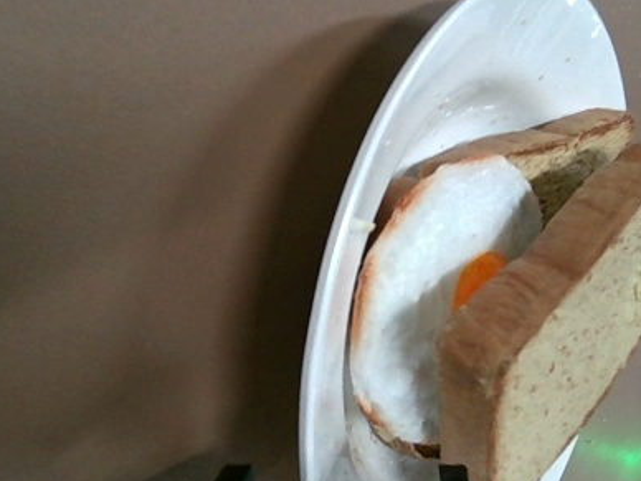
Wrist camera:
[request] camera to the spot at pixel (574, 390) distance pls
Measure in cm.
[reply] 20.4 cm
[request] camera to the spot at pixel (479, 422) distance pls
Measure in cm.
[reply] 15.7 cm
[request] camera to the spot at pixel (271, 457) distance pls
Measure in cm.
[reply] 18.0 cm
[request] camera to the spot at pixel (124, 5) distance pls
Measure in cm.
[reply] 12.9 cm
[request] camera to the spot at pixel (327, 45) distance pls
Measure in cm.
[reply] 17.2 cm
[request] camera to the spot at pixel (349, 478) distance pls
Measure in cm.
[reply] 17.5 cm
